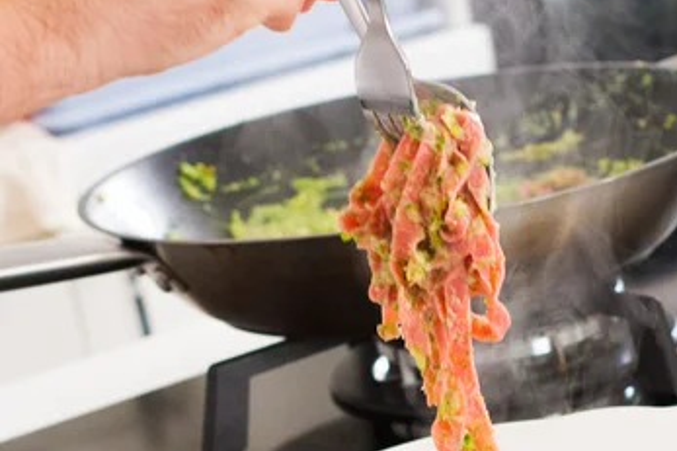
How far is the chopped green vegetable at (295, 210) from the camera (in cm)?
175.1
